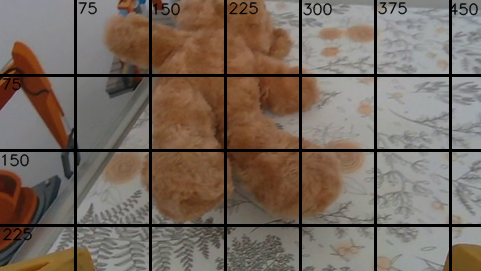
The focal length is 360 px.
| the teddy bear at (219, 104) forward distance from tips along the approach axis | 0.226 m |
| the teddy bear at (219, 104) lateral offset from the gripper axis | left: 0.041 m |
